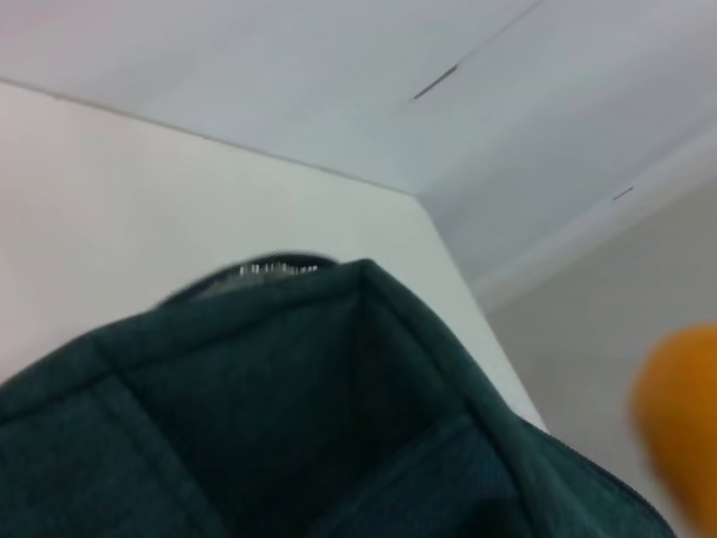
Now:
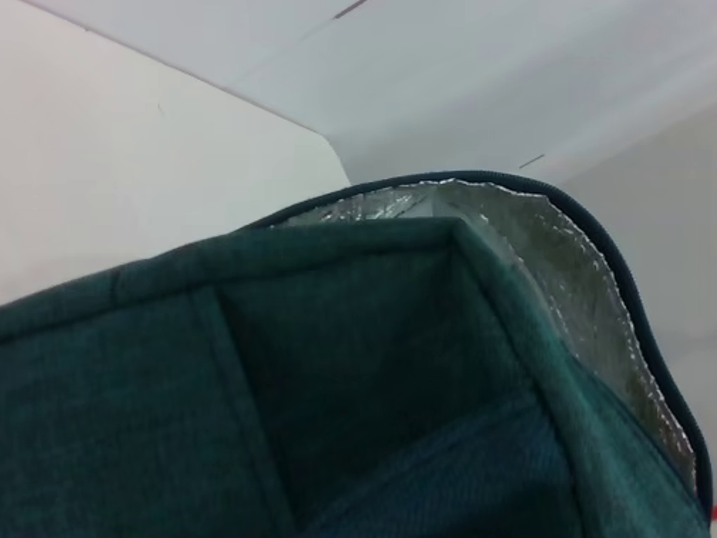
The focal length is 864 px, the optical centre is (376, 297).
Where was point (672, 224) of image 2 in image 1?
out of view
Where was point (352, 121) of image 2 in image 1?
[435, 179]
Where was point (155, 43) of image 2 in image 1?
[258, 139]
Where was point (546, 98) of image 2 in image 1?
[623, 138]
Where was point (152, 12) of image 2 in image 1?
[255, 115]
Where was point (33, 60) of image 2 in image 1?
[162, 170]
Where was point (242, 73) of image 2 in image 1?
[333, 152]
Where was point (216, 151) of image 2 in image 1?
[315, 224]
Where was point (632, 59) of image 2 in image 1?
[704, 94]
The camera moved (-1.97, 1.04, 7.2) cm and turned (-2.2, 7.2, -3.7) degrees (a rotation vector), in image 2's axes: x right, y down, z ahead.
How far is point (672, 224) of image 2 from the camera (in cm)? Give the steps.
Same point in image 1: out of view, so can't triangulate
Depth by eye ≈ 140.0 cm
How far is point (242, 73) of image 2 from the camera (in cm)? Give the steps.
Same point in image 1: (333, 152)
Lens distortion: small
With the camera's turn undone = (333, 152) rotated by (2.2, -7.2, 3.7) degrees = (233, 109)
Disparity in y = 109 - 73 = 36 px
Pixels from centre = 109 - 297 = -188 px
Depth = (focal length · move down - pixels from centre · move ahead) / disparity = (864 · 1.04 - (-188) · 7.2) / 36 = (898.56 - (-1353.6)) / 36 = 2252.16 / 36 = 62.6 cm
